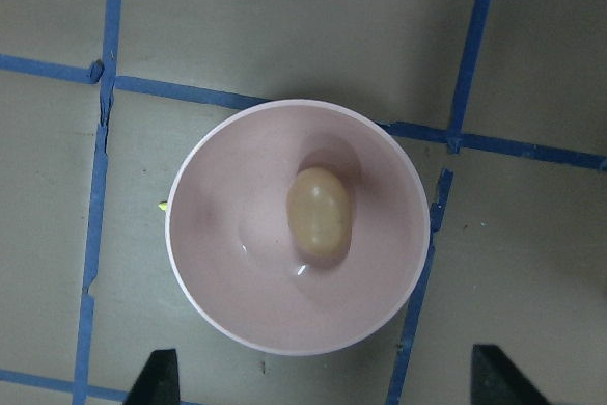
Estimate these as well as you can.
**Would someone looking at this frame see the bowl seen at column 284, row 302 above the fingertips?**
Yes.

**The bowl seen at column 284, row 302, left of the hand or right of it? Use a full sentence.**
Compared with the jaws, the bowl is off to the left.

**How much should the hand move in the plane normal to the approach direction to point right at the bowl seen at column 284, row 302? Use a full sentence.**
Aligning the claw with the bowl seen at column 284, row 302 in the gripper frame takes 12 millimeters left and 35 millimeters down.

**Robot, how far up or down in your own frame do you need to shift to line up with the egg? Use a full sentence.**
In the gripper frame, the vertical correction needed to align with the egg is 34 millimeters up.

